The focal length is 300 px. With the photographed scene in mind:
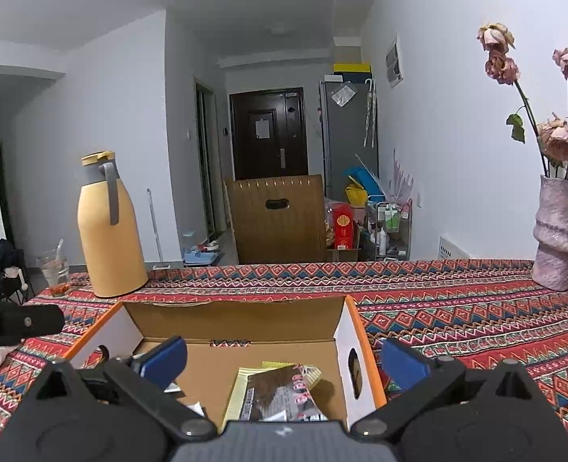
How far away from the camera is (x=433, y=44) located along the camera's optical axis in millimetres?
1222

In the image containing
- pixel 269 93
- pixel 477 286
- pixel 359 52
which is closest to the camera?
pixel 477 286

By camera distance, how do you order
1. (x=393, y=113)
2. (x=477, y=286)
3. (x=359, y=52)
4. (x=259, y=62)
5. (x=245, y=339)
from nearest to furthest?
1. (x=245, y=339)
2. (x=477, y=286)
3. (x=393, y=113)
4. (x=359, y=52)
5. (x=259, y=62)

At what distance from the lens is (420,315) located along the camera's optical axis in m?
0.425

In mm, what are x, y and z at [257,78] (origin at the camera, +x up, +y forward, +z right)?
(2475, 4357, -423)

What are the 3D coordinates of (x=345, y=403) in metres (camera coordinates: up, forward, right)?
(-0.178, 0.268, 0.064)

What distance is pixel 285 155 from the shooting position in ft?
15.538

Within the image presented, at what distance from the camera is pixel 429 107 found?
4.799 ft

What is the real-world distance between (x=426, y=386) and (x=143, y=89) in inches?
122.65

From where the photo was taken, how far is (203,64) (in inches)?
134.23

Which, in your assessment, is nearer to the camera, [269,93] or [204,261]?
[204,261]

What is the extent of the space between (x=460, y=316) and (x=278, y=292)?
1.076 ft

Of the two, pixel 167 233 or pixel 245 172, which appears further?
pixel 245 172

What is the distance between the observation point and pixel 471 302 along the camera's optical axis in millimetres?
446

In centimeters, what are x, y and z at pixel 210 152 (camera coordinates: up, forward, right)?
(106.4, 382.7, -97.4)

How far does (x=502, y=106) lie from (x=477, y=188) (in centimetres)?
38.5

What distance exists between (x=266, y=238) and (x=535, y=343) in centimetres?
100.0

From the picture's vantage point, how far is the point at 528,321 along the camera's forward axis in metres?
0.355

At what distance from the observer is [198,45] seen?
318.2 centimetres

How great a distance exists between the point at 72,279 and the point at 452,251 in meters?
1.539

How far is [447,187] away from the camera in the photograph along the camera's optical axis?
1338mm

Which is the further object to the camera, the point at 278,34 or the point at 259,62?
the point at 259,62

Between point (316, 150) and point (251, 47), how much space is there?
194.2 centimetres
